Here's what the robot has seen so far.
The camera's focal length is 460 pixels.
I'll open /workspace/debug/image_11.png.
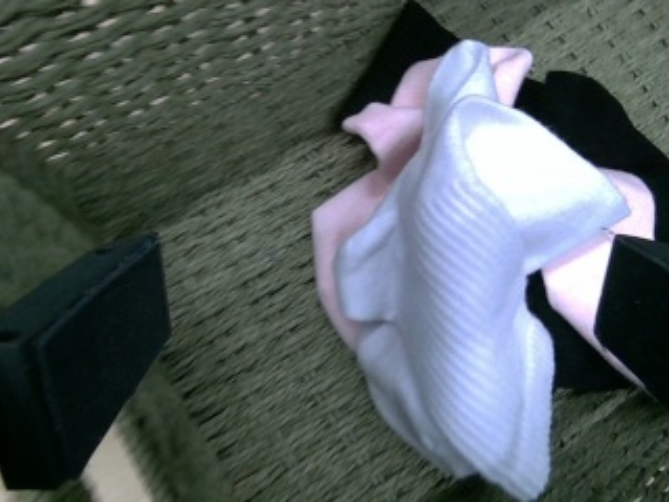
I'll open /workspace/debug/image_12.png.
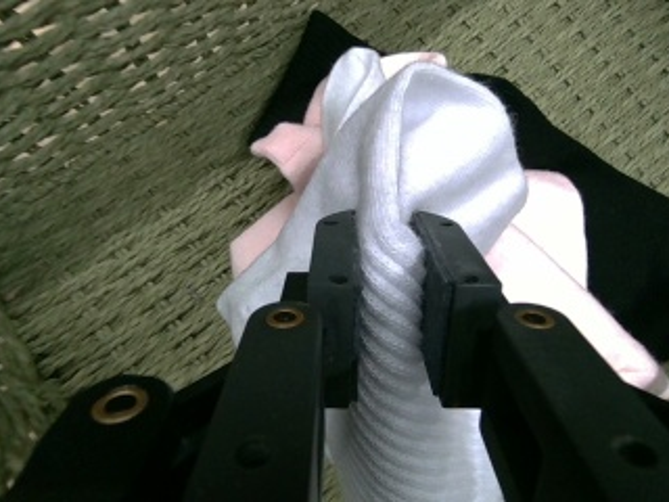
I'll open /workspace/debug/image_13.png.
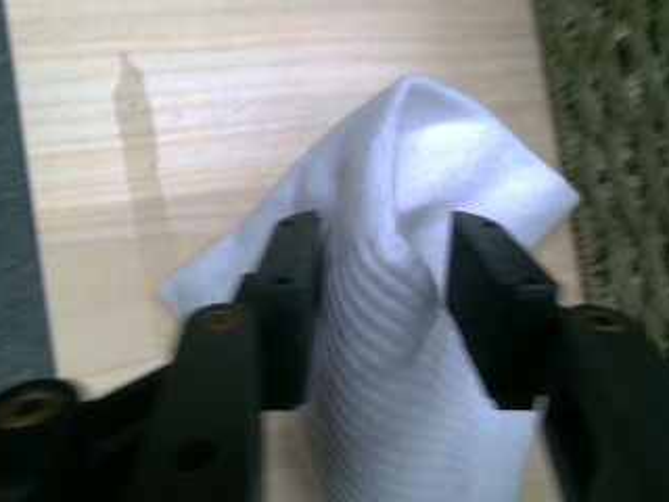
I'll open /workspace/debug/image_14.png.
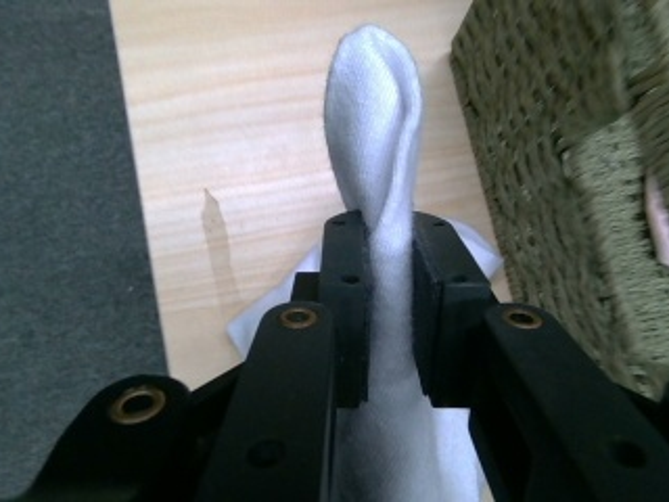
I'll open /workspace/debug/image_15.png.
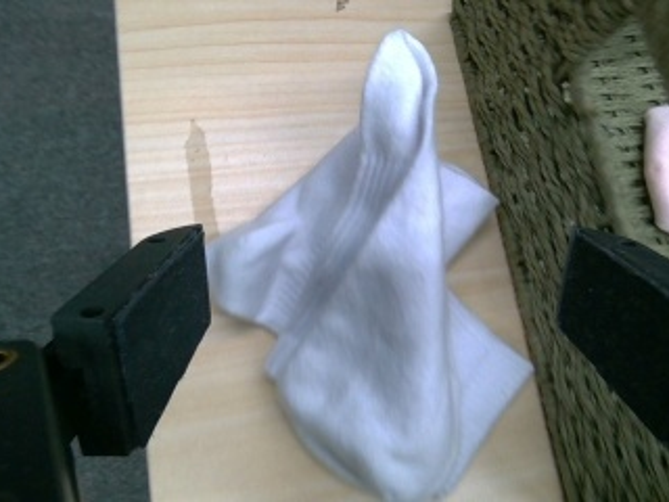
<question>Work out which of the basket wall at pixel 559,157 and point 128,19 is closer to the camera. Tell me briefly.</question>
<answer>Closer: the basket wall at pixel 559,157</answer>
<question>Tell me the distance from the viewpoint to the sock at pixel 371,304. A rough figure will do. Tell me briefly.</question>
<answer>About 153 millimeters.</answer>
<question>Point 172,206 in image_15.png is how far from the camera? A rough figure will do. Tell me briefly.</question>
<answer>Point 172,206 in image_15.png sits about 199 millimeters away.</answer>
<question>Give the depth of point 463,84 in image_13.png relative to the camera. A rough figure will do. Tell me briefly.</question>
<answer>150 millimeters or so.</answer>
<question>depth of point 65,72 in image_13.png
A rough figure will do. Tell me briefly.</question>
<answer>The depth is 135 millimeters.</answer>
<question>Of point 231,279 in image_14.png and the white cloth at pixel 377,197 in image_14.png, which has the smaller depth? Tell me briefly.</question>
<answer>the white cloth at pixel 377,197 in image_14.png</answer>
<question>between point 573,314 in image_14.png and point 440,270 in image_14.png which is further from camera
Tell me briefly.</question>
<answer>point 573,314 in image_14.png</answer>
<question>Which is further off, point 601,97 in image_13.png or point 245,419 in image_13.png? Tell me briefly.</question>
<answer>Looks like point 601,97 in image_13.png.</answer>
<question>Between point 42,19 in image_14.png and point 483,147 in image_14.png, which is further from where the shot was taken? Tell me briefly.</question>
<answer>The farther one is point 42,19 in image_14.png.</answer>
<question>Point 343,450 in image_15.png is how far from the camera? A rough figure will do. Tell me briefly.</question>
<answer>Looks like 159 millimeters.</answer>
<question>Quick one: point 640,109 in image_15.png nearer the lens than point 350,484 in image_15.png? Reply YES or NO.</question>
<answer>NO.</answer>
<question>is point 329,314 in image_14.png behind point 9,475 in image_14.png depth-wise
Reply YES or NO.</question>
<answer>NO.</answer>
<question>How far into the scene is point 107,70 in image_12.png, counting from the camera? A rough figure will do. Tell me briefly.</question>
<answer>174 millimeters from the camera.</answer>
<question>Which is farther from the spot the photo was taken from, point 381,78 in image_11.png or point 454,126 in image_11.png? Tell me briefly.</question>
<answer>Point 381,78 in image_11.png sits farther back.</answer>
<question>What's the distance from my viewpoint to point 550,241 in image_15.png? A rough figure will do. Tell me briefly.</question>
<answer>Close to 179 millimeters.</answer>
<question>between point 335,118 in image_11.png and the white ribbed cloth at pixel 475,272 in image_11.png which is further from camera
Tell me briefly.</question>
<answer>Point 335,118 in image_11.png is further.</answer>
